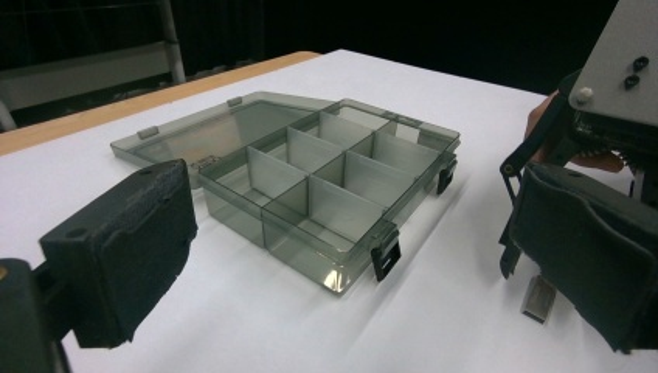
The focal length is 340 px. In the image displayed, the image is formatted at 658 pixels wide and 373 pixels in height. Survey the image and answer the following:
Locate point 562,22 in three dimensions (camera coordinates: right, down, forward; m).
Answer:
(0.518, -0.364, 0.741)

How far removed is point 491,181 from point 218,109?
1.076ft

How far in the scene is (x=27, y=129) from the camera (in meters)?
0.39

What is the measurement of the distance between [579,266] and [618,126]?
144 millimetres

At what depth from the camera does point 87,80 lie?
1421mm

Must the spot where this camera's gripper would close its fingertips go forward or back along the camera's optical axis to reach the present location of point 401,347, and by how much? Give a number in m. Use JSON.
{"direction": "forward", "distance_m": 0.073}

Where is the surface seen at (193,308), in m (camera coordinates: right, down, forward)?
(-0.080, 0.071, 0.197)

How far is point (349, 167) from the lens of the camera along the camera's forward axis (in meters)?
0.28

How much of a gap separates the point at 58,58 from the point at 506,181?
1.82 metres

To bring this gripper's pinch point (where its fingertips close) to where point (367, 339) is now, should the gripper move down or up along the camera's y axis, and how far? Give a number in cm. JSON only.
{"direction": "down", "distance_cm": 8.3}

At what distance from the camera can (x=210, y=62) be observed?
2.33m

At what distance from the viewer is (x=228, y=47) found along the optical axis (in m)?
2.37

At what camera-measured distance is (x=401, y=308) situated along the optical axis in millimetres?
205

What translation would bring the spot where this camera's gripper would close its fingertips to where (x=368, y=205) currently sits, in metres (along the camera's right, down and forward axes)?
(0.016, 0.011, 0.113)

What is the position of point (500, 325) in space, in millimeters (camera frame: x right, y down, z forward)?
(102, 82, 198)

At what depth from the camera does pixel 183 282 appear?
0.696 ft

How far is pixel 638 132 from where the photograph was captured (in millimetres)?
165

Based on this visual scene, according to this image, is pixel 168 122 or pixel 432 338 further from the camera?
pixel 168 122

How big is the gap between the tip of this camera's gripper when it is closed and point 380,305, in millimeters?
120

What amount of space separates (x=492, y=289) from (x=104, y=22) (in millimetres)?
1875

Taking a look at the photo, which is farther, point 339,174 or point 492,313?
point 339,174

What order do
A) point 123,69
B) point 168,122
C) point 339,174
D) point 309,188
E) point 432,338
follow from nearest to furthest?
point 432,338 → point 309,188 → point 339,174 → point 168,122 → point 123,69

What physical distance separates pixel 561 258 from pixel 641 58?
0.12 meters

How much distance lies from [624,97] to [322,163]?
7.98 inches

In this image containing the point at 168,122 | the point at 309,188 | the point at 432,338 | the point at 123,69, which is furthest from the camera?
the point at 123,69

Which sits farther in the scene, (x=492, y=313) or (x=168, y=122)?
(x=168, y=122)

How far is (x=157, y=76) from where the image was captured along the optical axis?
6.232ft
